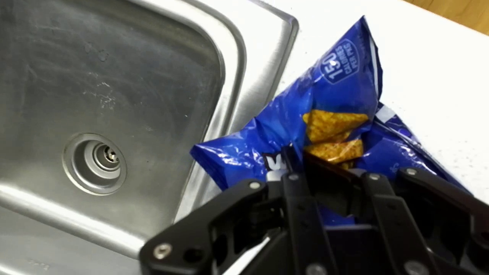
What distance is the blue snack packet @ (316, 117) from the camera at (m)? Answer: 0.149 m
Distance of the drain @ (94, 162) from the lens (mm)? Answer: 509 mm
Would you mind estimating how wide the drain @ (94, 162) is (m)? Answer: 0.113 m
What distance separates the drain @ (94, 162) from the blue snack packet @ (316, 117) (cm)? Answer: 48.3 cm
